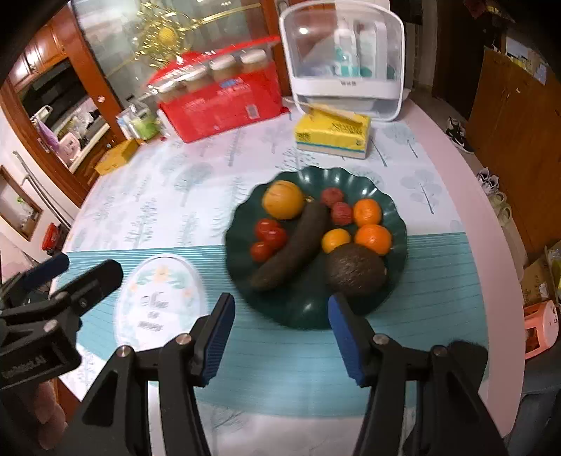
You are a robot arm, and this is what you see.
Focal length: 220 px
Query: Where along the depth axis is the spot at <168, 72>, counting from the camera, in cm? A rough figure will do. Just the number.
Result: 32
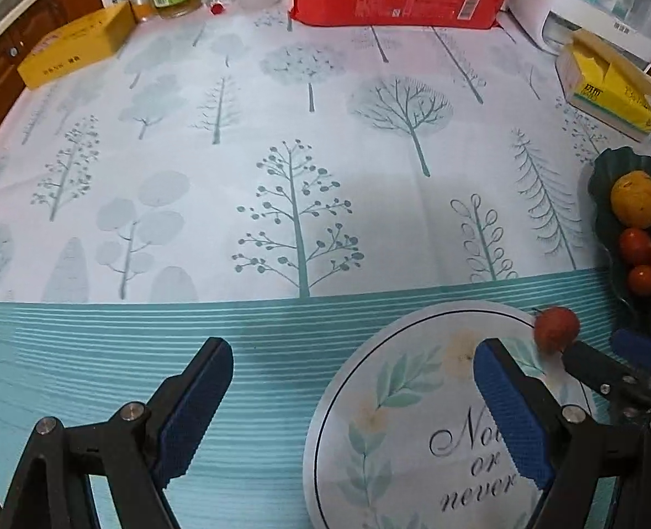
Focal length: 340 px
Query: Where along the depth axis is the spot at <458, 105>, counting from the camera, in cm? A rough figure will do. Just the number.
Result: 28
